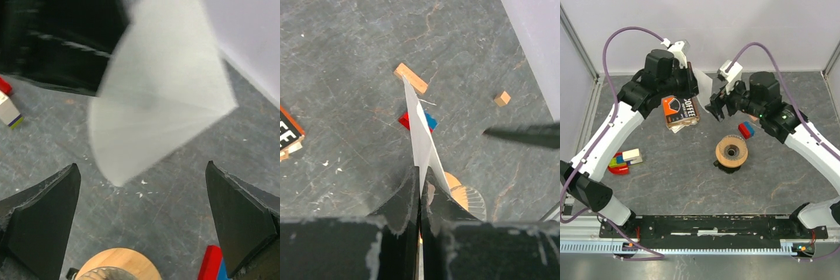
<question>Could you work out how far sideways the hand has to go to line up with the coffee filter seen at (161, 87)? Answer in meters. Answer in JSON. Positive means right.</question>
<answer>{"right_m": 0.012}</answer>
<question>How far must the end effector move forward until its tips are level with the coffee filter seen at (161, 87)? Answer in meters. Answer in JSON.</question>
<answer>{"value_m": 0.040}</answer>
